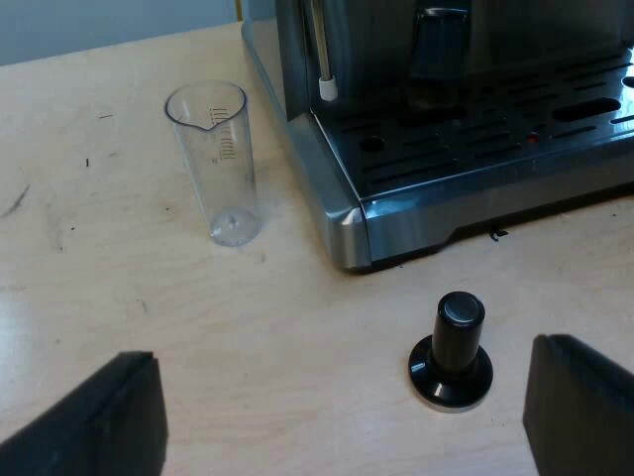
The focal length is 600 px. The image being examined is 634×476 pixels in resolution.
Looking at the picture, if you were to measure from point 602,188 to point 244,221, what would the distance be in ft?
0.861

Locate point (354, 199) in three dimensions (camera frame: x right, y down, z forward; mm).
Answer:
(19, -36, 400)

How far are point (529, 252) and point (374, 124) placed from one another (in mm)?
147

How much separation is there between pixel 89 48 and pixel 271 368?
594mm

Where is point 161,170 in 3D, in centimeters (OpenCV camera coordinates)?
(-13.9, -7.1, 51.5)

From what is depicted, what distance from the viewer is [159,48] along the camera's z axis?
2.156 feet

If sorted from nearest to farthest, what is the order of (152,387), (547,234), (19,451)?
(19,451)
(152,387)
(547,234)

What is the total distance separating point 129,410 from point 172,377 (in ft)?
0.941

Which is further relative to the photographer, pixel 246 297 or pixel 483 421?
pixel 246 297

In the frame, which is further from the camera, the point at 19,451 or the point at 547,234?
the point at 547,234

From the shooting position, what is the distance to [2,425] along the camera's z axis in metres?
0.358

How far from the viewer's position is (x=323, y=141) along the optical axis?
0.450 meters

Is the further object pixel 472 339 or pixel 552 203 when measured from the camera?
pixel 552 203

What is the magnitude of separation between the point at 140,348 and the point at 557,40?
1.316 ft

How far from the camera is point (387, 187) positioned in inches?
15.93

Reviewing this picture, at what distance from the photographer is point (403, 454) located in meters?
0.335

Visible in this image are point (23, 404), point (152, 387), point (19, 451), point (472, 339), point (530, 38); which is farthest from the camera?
point (530, 38)

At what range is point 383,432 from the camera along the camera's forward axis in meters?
0.345

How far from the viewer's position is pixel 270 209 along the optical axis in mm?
475

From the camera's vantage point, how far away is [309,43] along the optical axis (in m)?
0.429

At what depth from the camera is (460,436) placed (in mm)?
341

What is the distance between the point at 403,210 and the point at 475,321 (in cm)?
10.7

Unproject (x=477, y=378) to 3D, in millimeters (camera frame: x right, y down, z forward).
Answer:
(90, 74, 355)
